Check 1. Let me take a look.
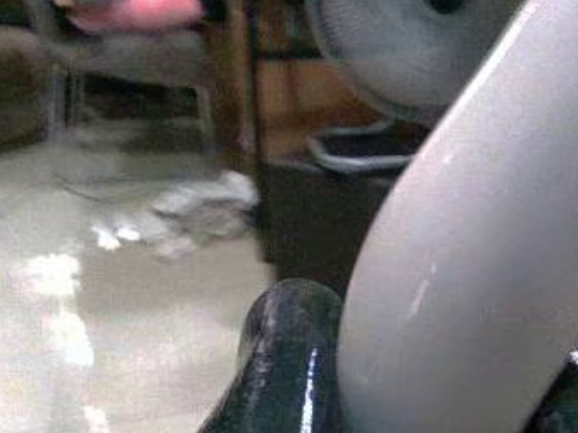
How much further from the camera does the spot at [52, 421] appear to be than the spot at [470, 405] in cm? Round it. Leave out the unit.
101
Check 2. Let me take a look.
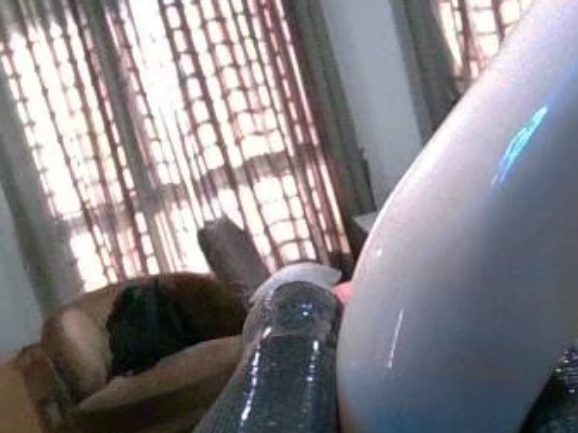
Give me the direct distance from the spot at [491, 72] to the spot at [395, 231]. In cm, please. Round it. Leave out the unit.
2
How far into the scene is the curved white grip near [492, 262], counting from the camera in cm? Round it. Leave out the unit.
6
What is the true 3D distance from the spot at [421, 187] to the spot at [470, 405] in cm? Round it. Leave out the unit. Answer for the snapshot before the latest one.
2
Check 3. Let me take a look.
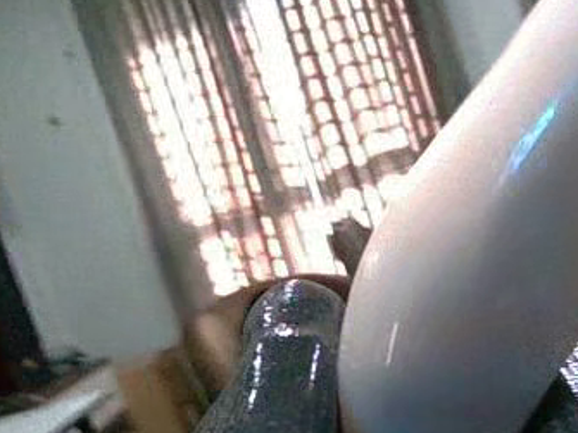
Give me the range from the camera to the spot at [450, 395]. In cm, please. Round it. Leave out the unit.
6
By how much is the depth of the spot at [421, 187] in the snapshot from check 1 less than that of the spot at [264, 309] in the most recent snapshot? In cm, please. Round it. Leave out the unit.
2
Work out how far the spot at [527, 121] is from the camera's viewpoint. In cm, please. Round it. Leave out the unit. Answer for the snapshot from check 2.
6
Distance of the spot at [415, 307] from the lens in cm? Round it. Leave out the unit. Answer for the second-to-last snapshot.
6
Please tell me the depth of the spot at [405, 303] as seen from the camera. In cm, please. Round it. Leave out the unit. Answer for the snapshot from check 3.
6
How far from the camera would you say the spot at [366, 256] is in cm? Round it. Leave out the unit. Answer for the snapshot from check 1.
7
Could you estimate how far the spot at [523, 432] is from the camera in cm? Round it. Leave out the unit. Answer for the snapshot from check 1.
6
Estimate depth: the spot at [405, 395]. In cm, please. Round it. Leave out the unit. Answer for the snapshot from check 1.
6
